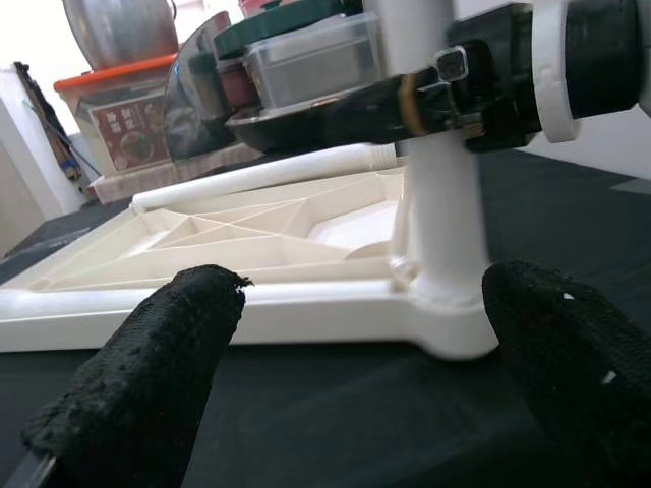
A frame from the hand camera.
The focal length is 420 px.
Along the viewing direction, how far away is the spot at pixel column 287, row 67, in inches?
32.5 in
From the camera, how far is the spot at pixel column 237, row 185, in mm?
489 mm
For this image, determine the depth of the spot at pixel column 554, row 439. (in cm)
7.6 cm
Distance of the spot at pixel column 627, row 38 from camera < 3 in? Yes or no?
no
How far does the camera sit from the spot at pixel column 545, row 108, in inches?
6.3 in
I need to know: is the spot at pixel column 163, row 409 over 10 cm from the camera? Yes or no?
no
